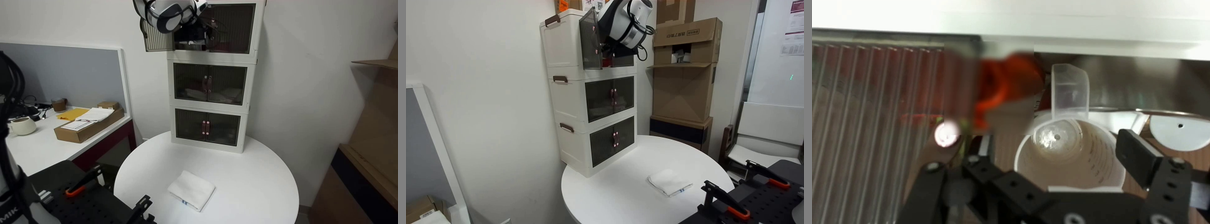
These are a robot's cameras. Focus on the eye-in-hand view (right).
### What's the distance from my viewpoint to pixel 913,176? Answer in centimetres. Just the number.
12.8

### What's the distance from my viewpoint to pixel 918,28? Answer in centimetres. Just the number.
14.0

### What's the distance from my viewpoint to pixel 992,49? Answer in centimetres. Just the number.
14.4

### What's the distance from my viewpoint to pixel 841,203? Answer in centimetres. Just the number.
14.3

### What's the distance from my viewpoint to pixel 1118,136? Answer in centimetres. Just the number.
15.9

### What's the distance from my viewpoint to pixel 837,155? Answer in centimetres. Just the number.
14.8

